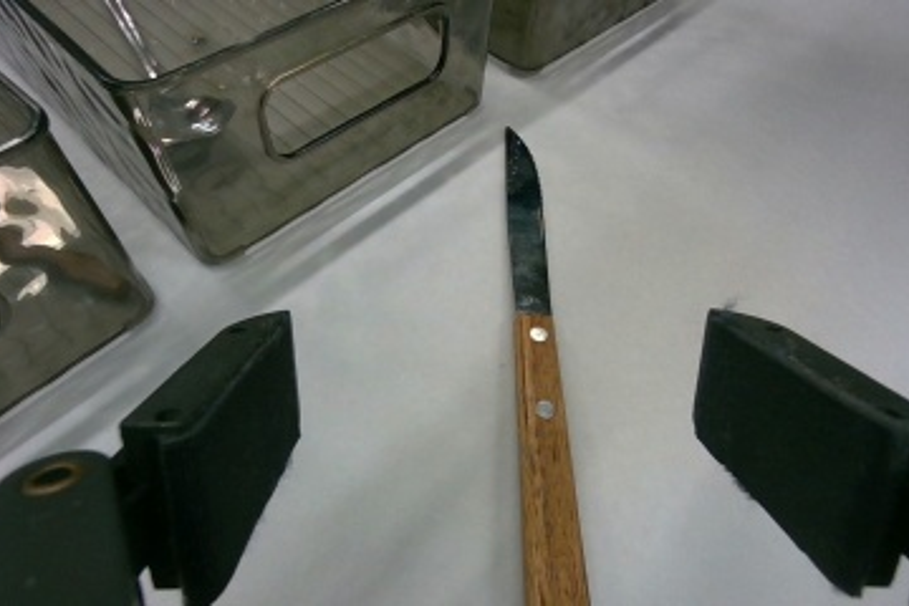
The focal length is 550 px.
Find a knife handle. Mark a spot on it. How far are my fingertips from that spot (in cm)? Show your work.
Where the fingertips would meet: at (500, 340), depth ≈ 11.4 cm
Knife handle: at (556, 579), depth ≈ 13.6 cm
Ahead = object depth - fingertip depth = 13.6 - 11.4 = 2.2 cm
Right of the fingertips ≈ 1.6 cm
Down from the fingertips ≈ 6.1 cm
Straight-line distance = √(ahead² + right² + down²) = √(2.2² + 1.6² + 6.1²) = 6.7 cm
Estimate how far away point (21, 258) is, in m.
0.140
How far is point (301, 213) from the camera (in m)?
0.214
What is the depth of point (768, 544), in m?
0.159
